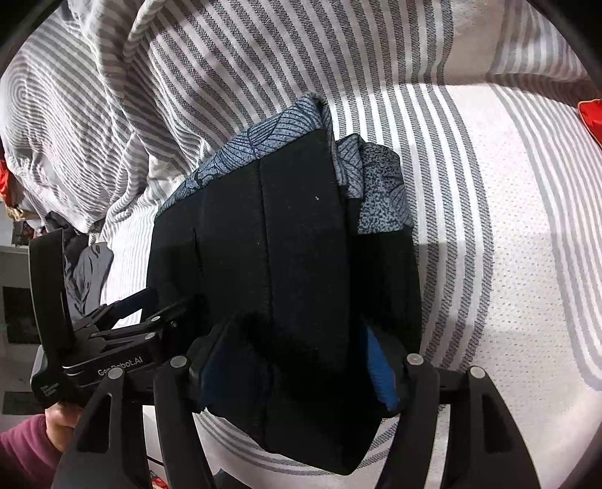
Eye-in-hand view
Depth of the spot at (490, 194) from the viewer?

4.6 in, roughly.

Depth to the spot at (369, 108), please.

I'd estimate 7.0 in.

The spot at (321, 373) is how far from the camera?

Approximately 3.8 in.

By what amount is the spot at (118, 352) deeper than the spot at (445, 372)?

Around 1.3 in deeper.

